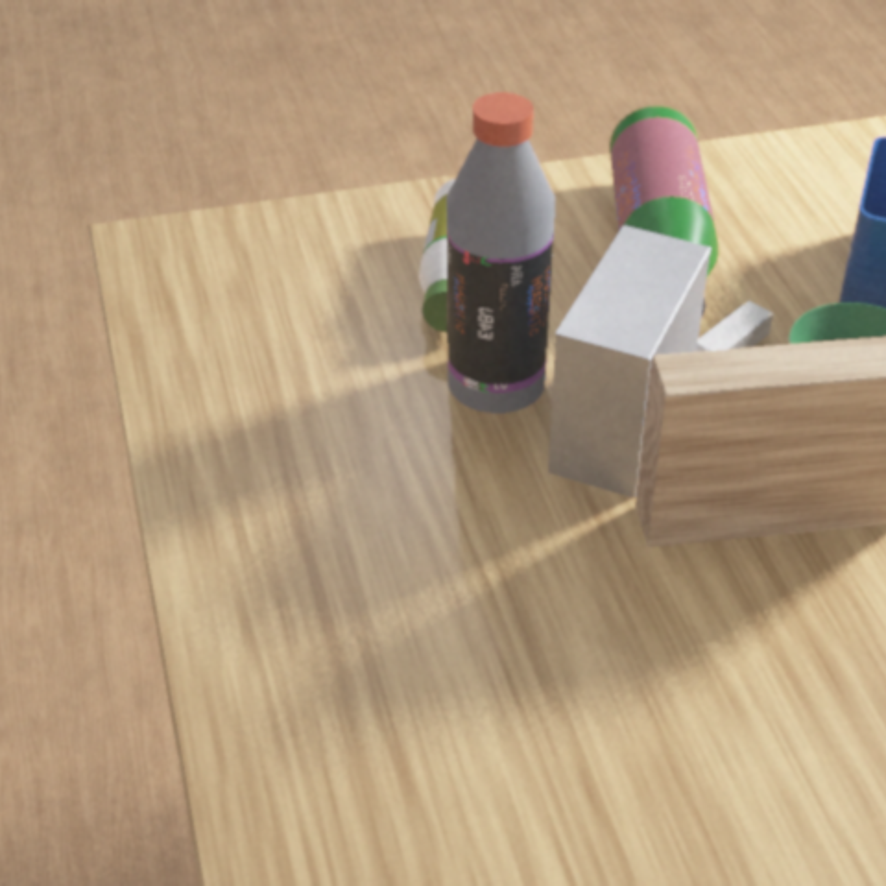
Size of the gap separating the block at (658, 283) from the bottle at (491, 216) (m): 0.026 m
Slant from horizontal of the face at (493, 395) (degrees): 89°
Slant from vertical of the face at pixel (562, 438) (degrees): 0°
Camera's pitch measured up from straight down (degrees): 48°
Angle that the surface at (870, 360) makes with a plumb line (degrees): 90°
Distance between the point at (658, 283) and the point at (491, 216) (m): 0.093 m
